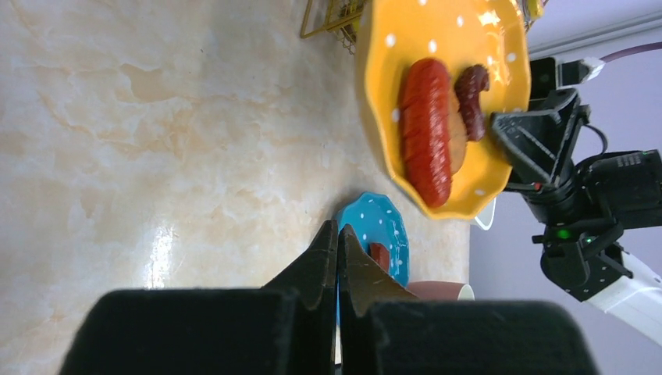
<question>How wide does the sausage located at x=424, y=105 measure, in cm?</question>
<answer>2.8 cm</answer>
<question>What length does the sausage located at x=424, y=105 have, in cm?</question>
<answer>9.0 cm</answer>
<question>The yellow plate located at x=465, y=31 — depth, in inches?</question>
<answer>10.0 in</answer>
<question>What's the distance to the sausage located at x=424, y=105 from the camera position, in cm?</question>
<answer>20.1 cm</answer>
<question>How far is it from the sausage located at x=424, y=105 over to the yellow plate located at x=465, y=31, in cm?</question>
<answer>9.8 cm</answer>
